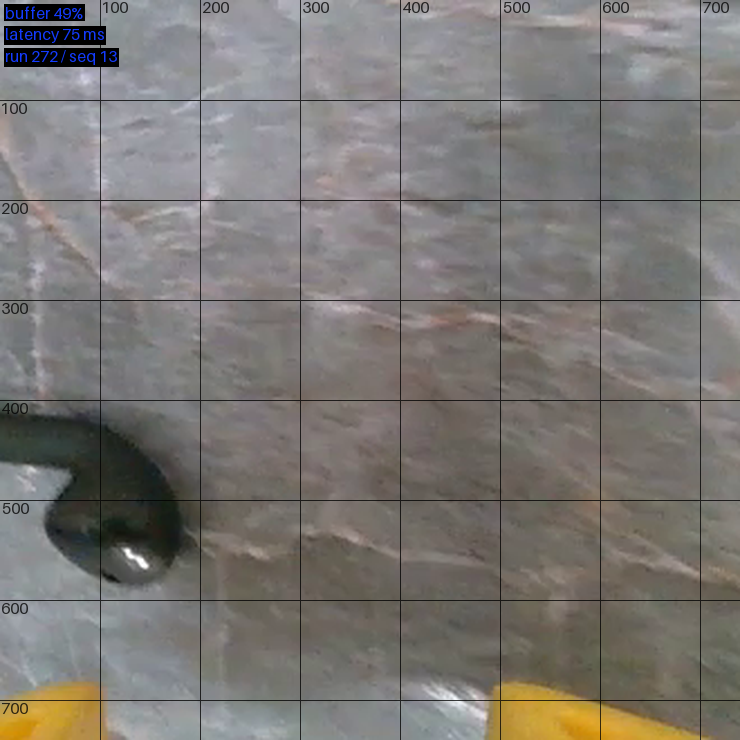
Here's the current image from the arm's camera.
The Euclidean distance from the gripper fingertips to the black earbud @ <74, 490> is 36 mm.
